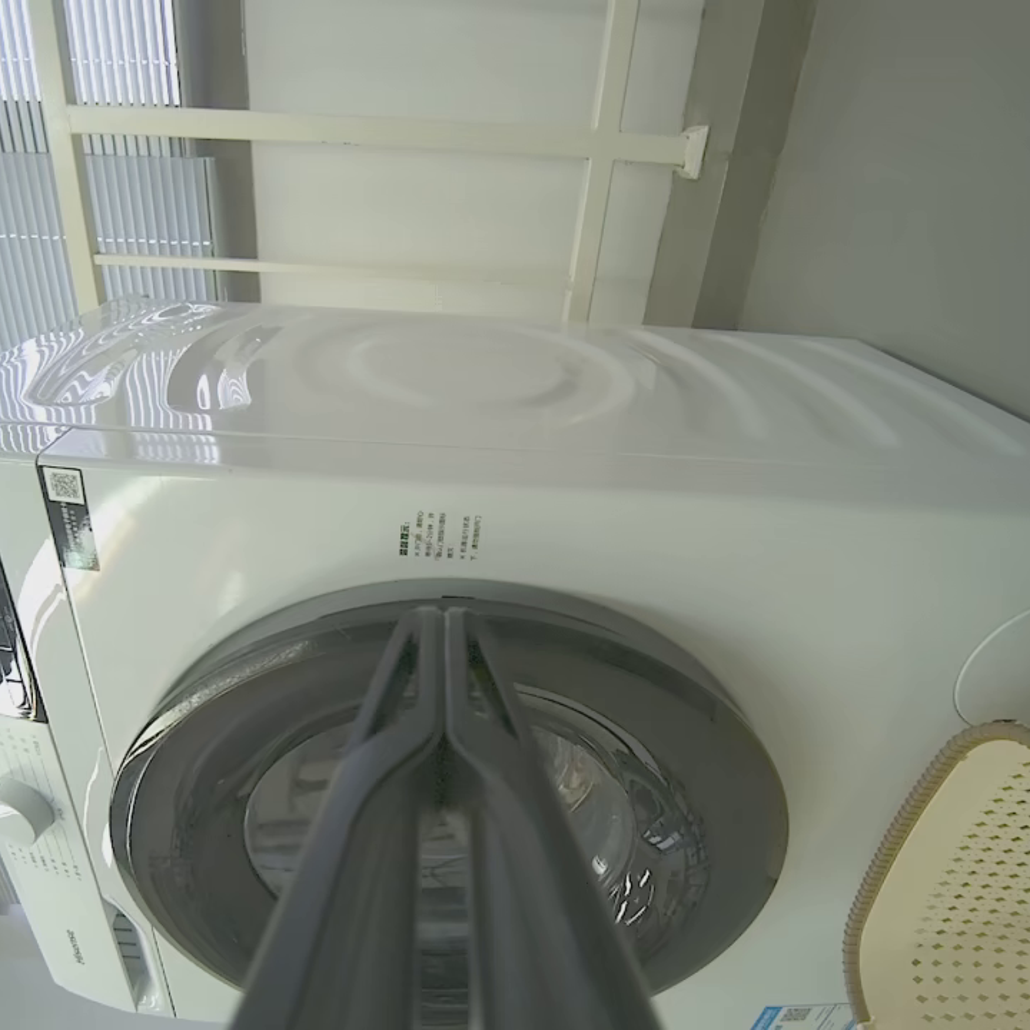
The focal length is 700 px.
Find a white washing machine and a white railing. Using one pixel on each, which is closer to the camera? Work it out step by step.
White washing machine: at (794, 562), depth ≈ 39.6 cm
White railing: at (590, 140), depth ≈ 98.9 cm
Depths: 39.6 < 98.9
Closer to the camera: white washing machine
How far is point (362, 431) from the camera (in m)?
0.427
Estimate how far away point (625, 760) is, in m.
0.421
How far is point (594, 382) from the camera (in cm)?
53.6
